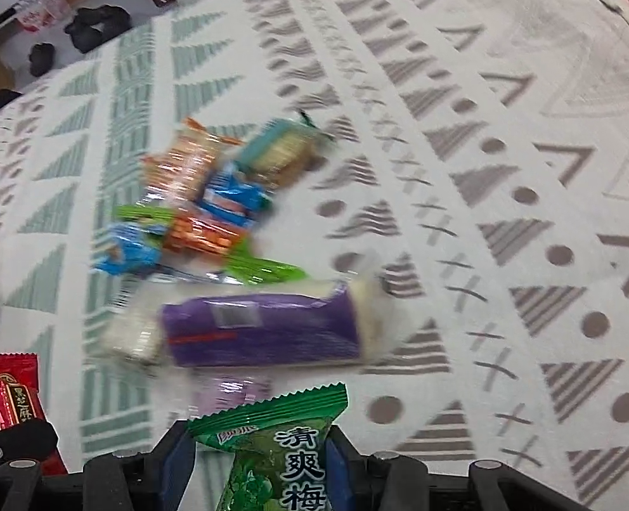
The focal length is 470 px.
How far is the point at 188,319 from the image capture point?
22.6 cm

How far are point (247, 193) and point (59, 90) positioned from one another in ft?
1.385

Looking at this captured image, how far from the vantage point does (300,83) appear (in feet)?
1.265

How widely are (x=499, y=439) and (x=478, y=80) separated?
259 millimetres

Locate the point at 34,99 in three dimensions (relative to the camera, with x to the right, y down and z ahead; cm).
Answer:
(-37.9, -23.3, 55.4)

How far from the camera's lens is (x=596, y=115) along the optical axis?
0.919 ft

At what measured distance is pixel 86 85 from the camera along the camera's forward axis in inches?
20.34

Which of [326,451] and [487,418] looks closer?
[326,451]

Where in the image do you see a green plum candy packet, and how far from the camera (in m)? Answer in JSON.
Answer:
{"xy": [276, 482], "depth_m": 0.117}

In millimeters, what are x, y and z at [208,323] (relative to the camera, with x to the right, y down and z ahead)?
(-52, 33, 226)

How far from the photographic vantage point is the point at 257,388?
0.773 ft

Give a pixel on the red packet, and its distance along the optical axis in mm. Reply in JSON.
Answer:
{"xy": [10, 397], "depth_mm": 182}

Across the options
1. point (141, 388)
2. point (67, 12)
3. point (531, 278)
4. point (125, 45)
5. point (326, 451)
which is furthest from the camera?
point (67, 12)

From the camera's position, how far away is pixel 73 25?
176.2 cm

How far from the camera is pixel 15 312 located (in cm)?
32.8

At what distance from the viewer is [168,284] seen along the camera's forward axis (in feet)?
0.844

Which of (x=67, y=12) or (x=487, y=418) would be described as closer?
(x=487, y=418)

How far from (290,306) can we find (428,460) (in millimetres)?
99

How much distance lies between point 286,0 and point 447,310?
40.6 centimetres
